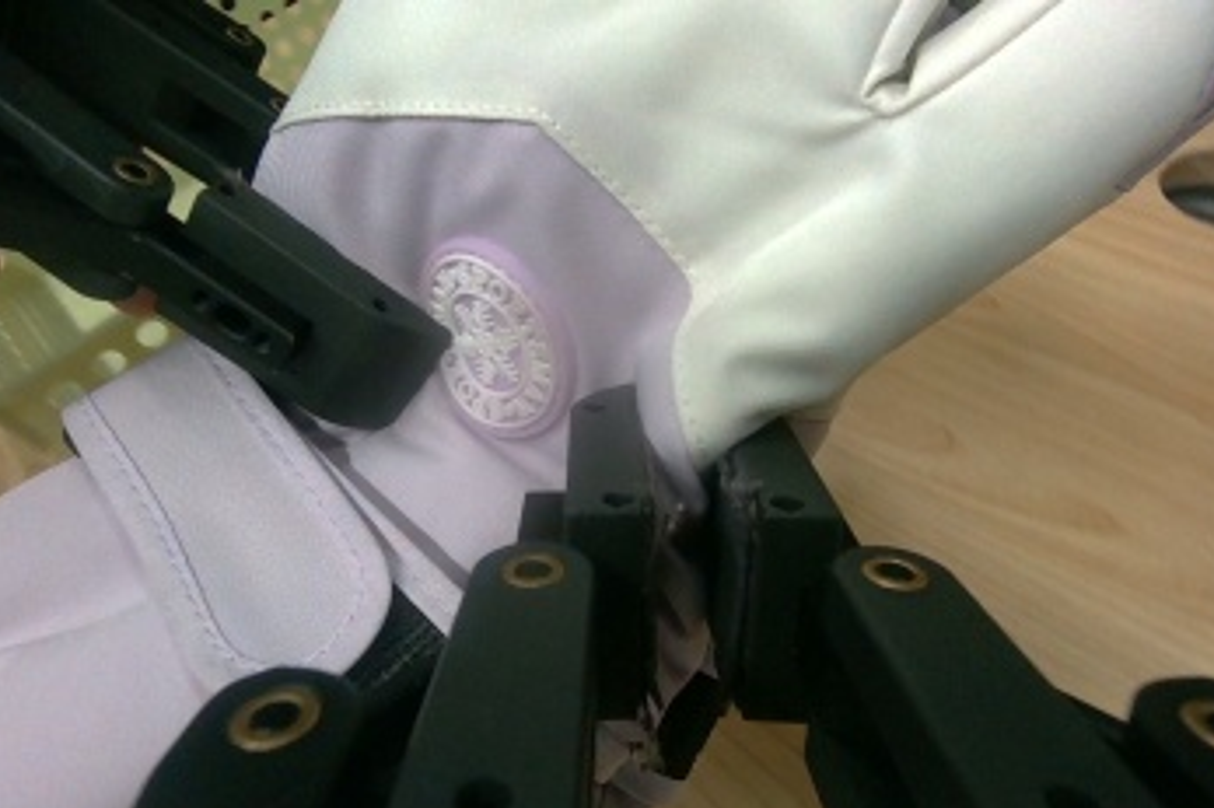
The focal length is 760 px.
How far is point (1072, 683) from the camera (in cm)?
19.8
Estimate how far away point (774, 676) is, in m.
0.08
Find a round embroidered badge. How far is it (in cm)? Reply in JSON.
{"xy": [498, 365], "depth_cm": 10.3}
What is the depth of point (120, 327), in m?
0.23
